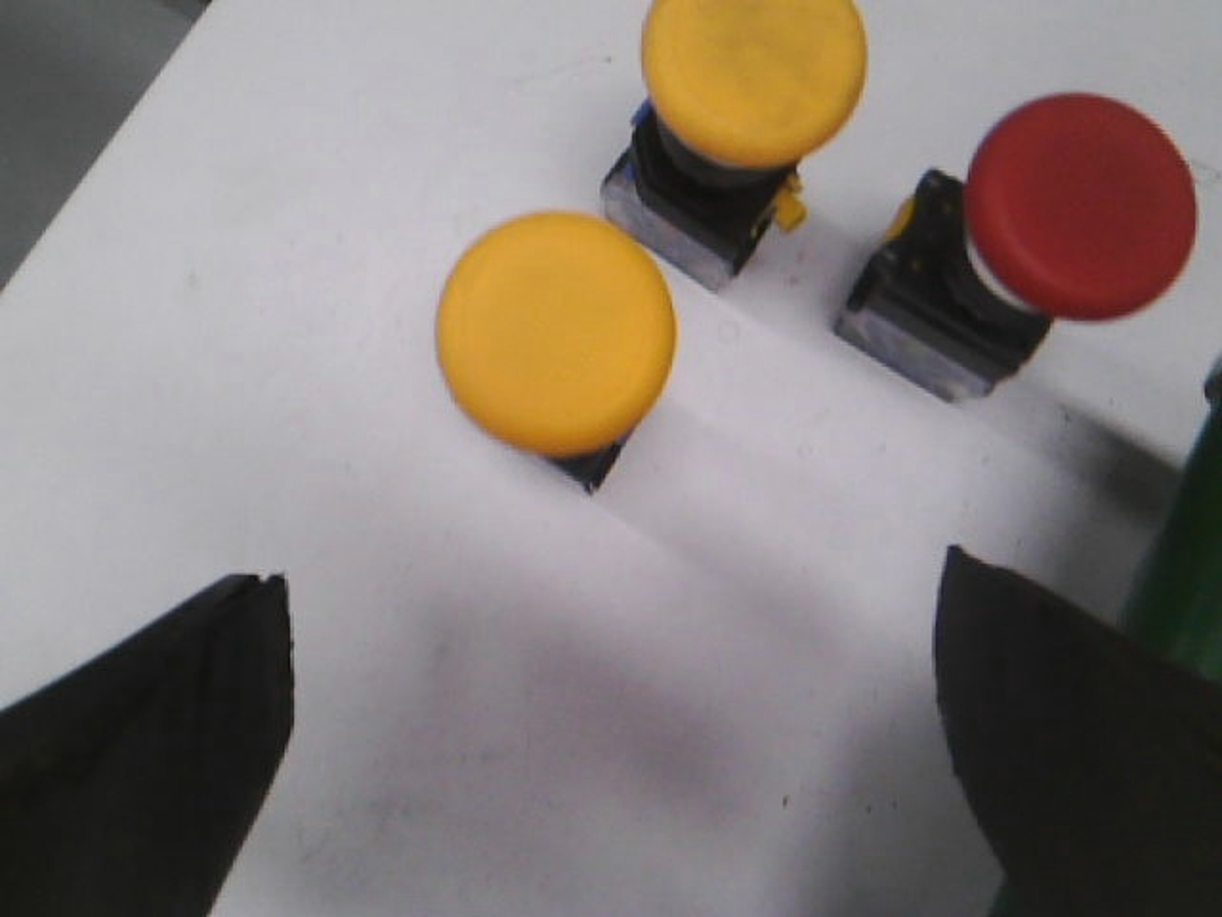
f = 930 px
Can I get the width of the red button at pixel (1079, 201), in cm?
Maybe 3.8 cm.
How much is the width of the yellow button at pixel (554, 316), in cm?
3.7 cm, roughly.
